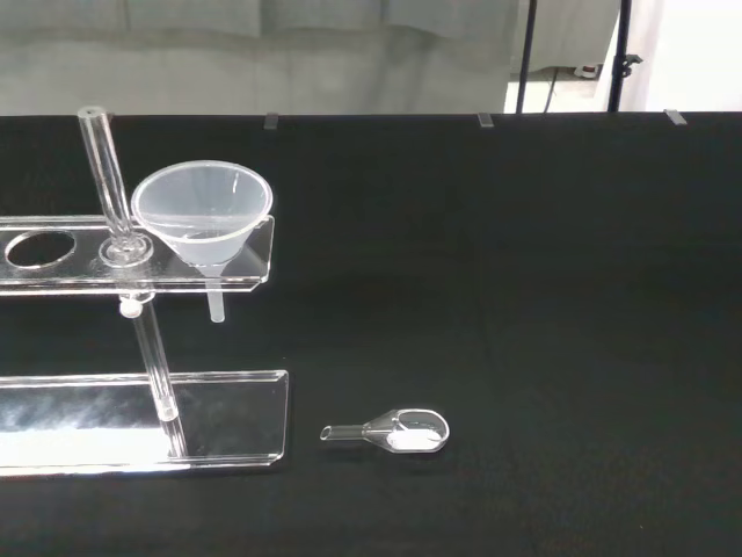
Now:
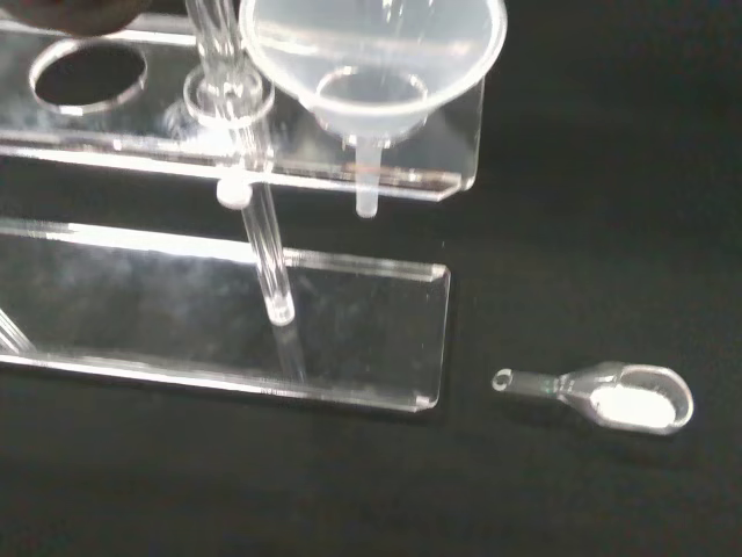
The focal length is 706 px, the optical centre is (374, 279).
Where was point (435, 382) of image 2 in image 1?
[280, 443]
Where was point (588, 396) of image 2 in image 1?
[384, 436]
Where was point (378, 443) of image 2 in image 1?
[243, 488]
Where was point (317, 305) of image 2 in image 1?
[194, 406]
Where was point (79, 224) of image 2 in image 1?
[12, 376]
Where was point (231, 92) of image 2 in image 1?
[127, 250]
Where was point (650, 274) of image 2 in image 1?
[423, 360]
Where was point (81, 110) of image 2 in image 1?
[38, 266]
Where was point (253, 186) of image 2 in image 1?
[143, 305]
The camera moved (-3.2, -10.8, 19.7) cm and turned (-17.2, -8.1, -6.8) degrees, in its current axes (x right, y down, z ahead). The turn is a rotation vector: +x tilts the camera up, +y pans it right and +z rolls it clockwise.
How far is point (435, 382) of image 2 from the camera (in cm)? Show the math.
Same point in image 1: (280, 443)
Lens distortion: small
Corrected for the turn = (280, 443) rotated by (17.2, 8.1, 6.8) degrees = (376, 222)
Disparity in y = 222 - 382 = -160 px
Pixels from centre = 222 - 279 = -57 px
Depth = (focal length * move down - pixels from centre * move ahead) / disparity = (706 * (-10.8) - (-57) * 19.7) / (-160) = (-7624.8 - (-1122.9)) / (-160) = -6501.9 / (-160) = 40.6 cm
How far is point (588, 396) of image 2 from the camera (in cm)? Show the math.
Same point in image 1: (384, 436)
Lens distortion: small
Corrected for the turn = (384, 436) rotated by (17.2, 8.1, 6.8) degrees = (478, 228)
Disparity in y = 228 - 396 = -168 px
Pixels from centre = 228 - 279 = -51 px
Depth = (focal length * move down - pixels from centre * move ahead) / disparity = (706 * (-10.8) - (-51) * 19.7) / (-168) = (-7624.8 - (-1004.7)) / (-168) = -6620.1 / (-168) = 39.4 cm
